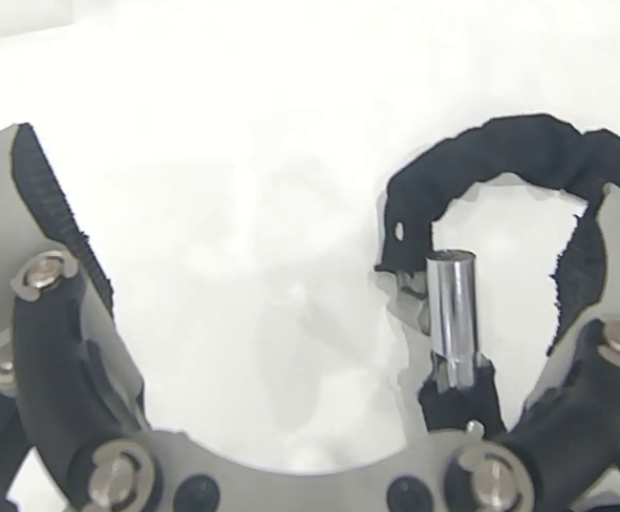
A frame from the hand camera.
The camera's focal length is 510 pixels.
Prompt: Find the depth of the surface at x=302, y=303. Give it in m. Tell me briefly.
Response: The surface at x=302, y=303 sits about 0.223 m away.

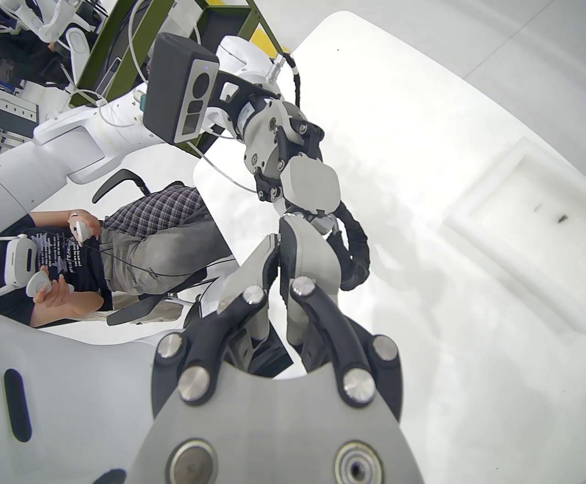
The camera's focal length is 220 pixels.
Prompt: Find the depth of the surface at x=158, y=382. Give it in m. Tell me briefly.
Response: The surface at x=158, y=382 sits about 0.061 m away.

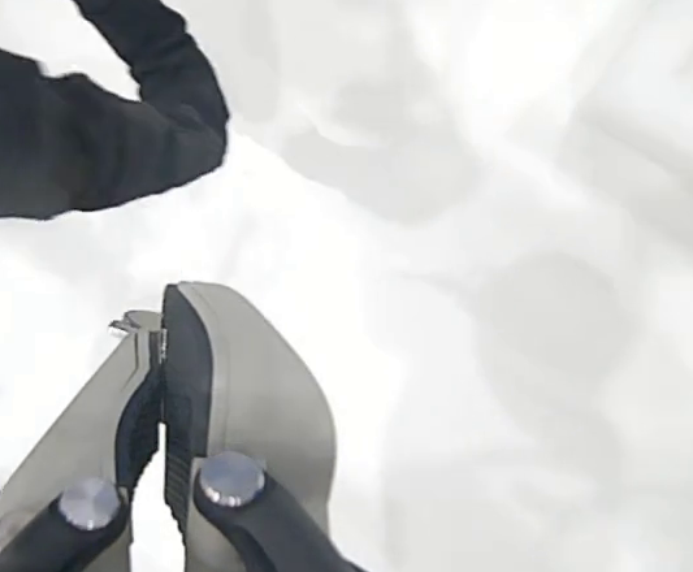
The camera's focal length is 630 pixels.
Prompt: Find the depth of the surface at x=31, y=306. Give it in m. Tell me briefly.
Response: The surface at x=31, y=306 sits about 0.365 m away.

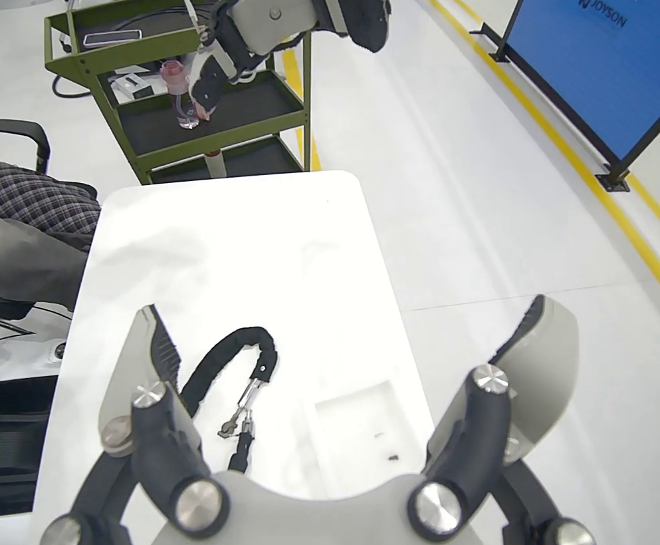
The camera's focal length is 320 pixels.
Prompt: Find the depth of the green cart at pixel x=258, y=113. Give it in m. Tell me briefly.
Response: The green cart at pixel x=258, y=113 sits about 1.193 m away.

